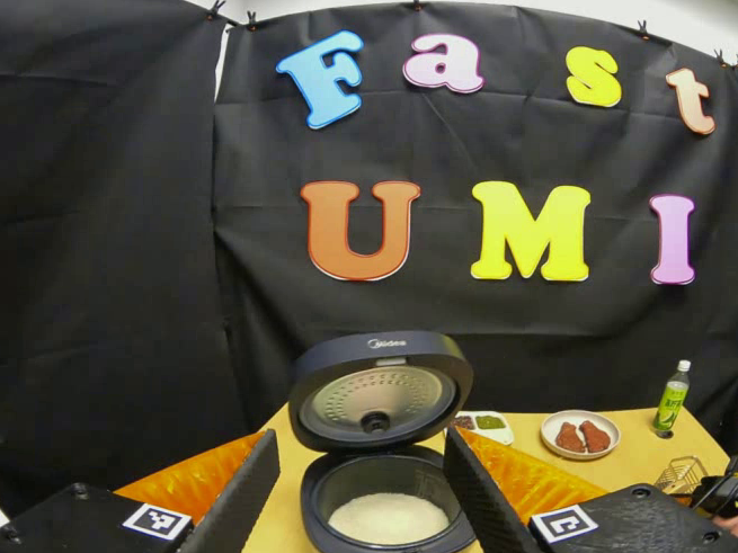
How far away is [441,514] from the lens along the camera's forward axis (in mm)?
402

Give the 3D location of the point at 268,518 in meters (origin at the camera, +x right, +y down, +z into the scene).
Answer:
(-0.163, 0.436, 0.434)

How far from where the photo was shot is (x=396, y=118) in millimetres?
885

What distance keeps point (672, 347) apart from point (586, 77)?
2.994ft

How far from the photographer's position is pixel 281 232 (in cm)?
97.5

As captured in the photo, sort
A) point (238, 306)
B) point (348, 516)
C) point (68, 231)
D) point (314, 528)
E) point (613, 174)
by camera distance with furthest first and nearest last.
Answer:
1. point (238, 306)
2. point (613, 174)
3. point (68, 231)
4. point (348, 516)
5. point (314, 528)

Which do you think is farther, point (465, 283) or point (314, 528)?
point (465, 283)

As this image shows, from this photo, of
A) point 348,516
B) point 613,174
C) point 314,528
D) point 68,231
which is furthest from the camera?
point 613,174

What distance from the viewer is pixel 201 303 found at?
94.8 centimetres

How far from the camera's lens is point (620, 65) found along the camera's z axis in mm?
713

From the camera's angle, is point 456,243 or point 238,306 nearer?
point 456,243

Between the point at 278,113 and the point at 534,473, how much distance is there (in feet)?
3.572

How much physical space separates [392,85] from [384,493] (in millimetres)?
1063

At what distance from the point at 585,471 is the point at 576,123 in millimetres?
958

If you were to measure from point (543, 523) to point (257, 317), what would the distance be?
1037 mm

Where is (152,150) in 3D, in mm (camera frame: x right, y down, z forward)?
(-558, -371, 754)

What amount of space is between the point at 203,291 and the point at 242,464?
3.110 ft

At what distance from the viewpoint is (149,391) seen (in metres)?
0.791

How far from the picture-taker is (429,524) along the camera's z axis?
0.381m

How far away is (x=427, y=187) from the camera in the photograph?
898 millimetres

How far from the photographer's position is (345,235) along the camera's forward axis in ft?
3.123

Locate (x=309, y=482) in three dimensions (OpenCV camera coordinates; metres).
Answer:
(-0.080, 0.308, 0.398)
